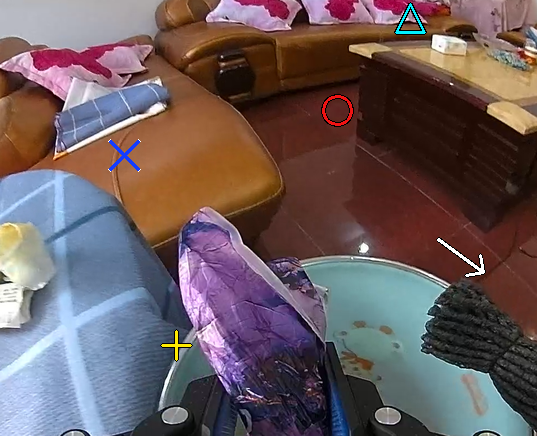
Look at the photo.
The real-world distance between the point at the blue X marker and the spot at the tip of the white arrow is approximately 1087 mm.
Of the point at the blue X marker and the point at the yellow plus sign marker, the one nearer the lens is the point at the yellow plus sign marker.
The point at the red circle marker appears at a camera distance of 1737 mm.
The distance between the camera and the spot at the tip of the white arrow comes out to 900 mm.
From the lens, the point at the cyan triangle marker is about 2014 mm away.
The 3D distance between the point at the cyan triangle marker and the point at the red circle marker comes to 1147 mm.
